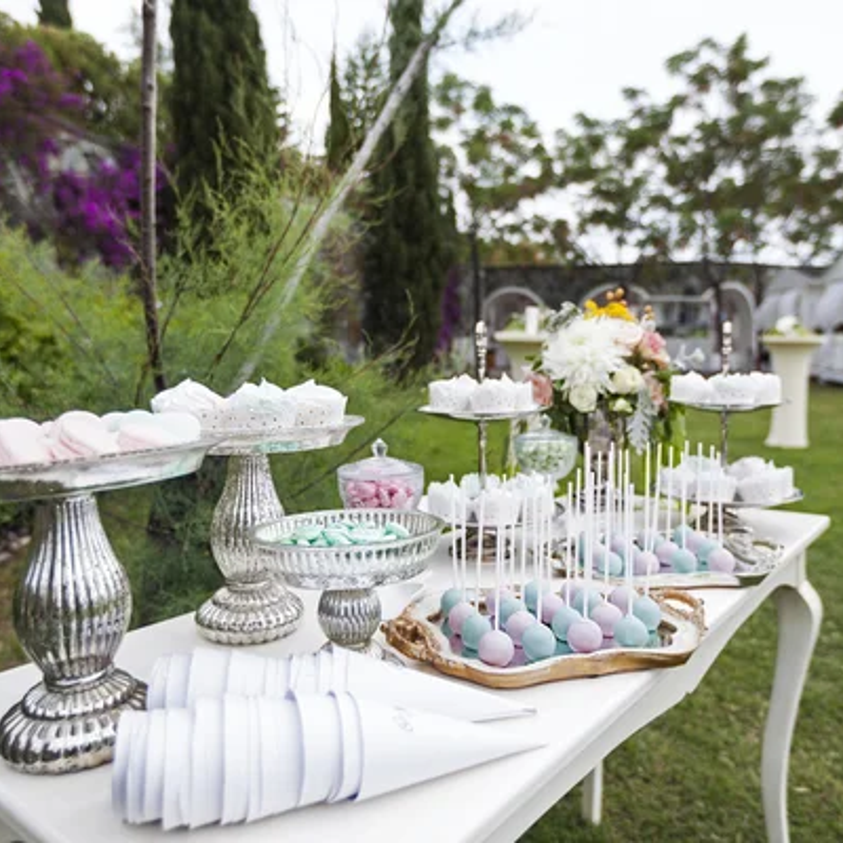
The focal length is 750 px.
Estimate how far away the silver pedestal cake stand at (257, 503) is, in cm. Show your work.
Edge pixels: (293, 426), (225, 645)
Real size ≈ 37.0 cm
Size in the image = √((293 - 225)² + (645 - 426)²) = 229 px
Depth = focal length · real size / size in the image = 750 · 37.0 / 229 = 121.2 cm
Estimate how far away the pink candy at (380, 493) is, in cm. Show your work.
Edge pixels: (341, 493), (418, 496)
Real size ≈ 14.6 cm
Size in the image = √((418 - 341)² + (496 - 493)²) = 77 px
Depth = focal length · real size / size in the image = 750 · 14.6 / 77 = 142.2 cm
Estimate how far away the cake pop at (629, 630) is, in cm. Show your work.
Edge pixels: (613, 636), (651, 636)
Real size ≈ 5.4 cm
Size in the image = 651 - 613 = 38 px
Depth = focal length · real size / size in the image = 750 · 5.4 / 38 = 106.6 cm
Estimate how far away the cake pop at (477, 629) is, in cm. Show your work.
Edge pixels: (486, 616), (464, 647)
Real size ≈ 5.4 cm
Size in the image = √((486 - 464)² + (647 - 616)²) = 38 px
Depth = focal length · real size / size in the image = 750 · 5.4 / 38 = 106.6 cm
